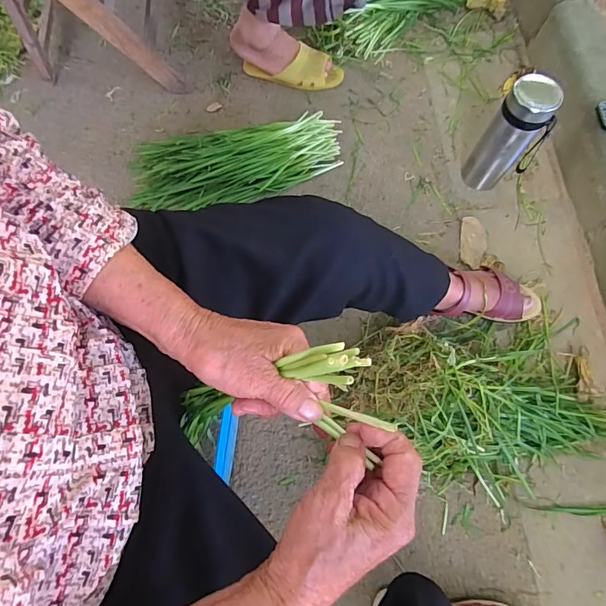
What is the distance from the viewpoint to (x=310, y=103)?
38.27 inches

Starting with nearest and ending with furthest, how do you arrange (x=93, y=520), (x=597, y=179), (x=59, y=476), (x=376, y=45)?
(x=59, y=476), (x=93, y=520), (x=597, y=179), (x=376, y=45)

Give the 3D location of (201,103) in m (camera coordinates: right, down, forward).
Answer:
(-0.241, -0.476, 0.976)

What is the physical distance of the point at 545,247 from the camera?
875 mm

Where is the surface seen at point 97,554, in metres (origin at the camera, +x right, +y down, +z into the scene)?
(-0.128, 0.156, 0.255)

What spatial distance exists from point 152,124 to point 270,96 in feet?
0.93

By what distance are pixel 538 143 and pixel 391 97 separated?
0.36 metres

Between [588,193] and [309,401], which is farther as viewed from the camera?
[588,193]

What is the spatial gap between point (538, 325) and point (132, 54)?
1.00 meters

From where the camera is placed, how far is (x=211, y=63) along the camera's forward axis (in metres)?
1.02

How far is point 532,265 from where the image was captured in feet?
2.81

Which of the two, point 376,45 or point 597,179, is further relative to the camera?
point 376,45

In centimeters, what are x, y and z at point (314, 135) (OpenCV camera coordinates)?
(2.5, -36.7, 89.9)

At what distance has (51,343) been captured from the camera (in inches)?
9.28

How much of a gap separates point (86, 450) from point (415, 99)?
3.323ft

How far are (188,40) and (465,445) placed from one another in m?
1.13

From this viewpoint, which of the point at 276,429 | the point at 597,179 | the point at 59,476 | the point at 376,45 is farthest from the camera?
the point at 376,45

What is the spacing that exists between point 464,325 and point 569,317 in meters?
0.23

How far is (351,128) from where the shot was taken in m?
0.95

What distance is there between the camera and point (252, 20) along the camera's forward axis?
89.4 centimetres

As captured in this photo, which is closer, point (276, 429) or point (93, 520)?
point (93, 520)

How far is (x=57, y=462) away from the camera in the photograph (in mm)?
231

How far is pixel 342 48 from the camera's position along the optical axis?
1.01 m
